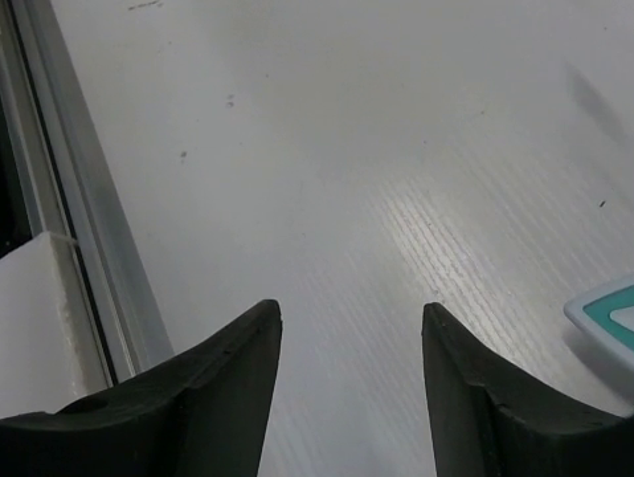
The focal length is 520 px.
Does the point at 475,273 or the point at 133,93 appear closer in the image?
the point at 475,273

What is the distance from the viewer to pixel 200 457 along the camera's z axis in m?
0.084

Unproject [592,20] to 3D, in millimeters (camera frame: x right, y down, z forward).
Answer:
(133, -105, 239)

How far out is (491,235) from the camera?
0.709ft

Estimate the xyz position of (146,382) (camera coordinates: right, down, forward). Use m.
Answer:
(-0.029, 0.024, 0.090)

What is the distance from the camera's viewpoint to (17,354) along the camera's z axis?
0.916ft

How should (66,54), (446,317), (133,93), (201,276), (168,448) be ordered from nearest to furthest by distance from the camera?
1. (168,448)
2. (446,317)
3. (201,276)
4. (133,93)
5. (66,54)

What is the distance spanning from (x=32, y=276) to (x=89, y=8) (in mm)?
213

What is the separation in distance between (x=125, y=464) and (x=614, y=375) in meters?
0.177

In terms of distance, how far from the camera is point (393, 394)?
206 millimetres

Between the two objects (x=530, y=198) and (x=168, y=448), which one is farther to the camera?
(x=530, y=198)

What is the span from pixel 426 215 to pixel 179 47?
208 mm

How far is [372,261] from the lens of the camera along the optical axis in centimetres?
23.2

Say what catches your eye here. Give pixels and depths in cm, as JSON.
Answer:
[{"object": "metal rail", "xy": [52, 159], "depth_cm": 35.7}]

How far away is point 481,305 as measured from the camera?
0.206 metres

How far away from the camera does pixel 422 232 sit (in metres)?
0.228

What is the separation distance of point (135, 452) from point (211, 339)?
5.1 cm

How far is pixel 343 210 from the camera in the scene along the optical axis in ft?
0.816
